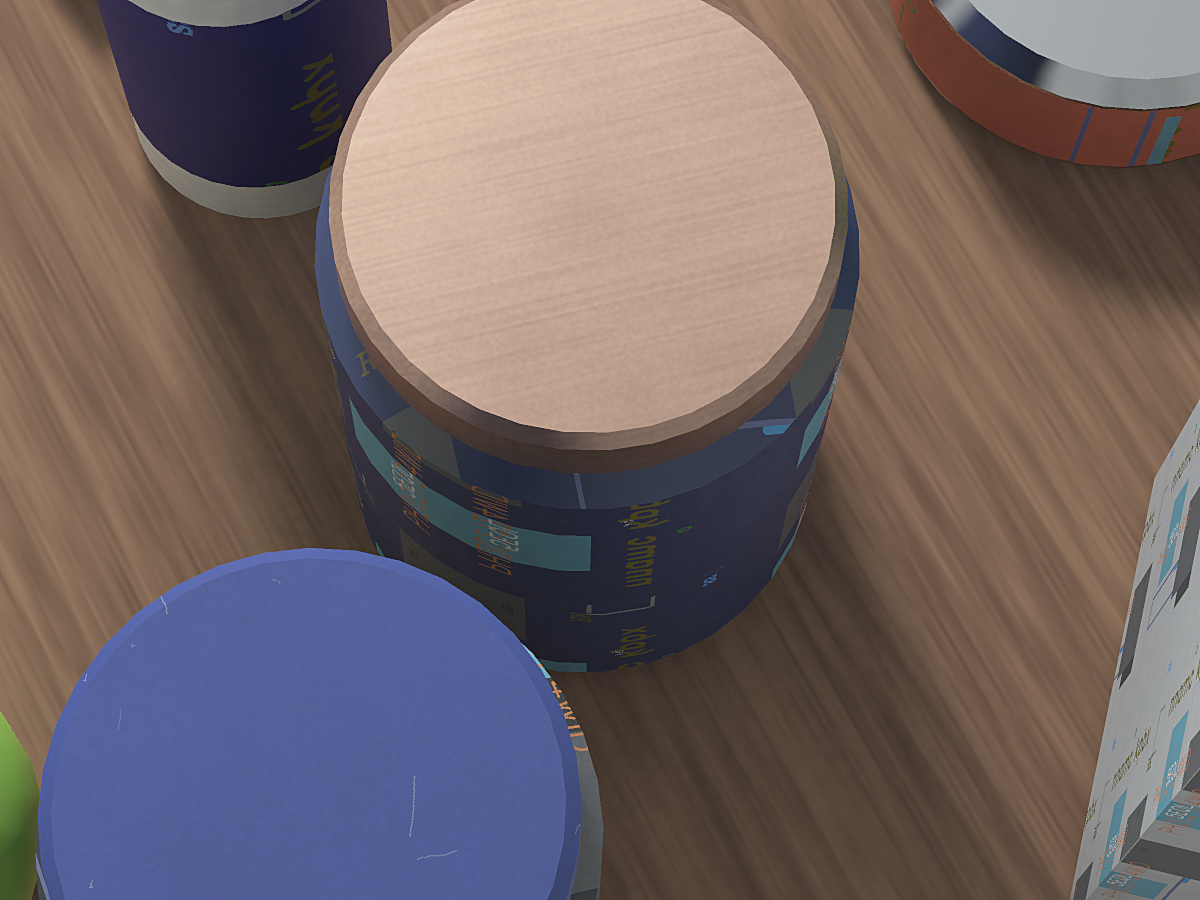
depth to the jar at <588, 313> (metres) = 0.474
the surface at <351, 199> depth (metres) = 0.479
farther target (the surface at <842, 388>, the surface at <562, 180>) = surface at <842, 388>
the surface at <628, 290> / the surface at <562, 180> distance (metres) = 0.020
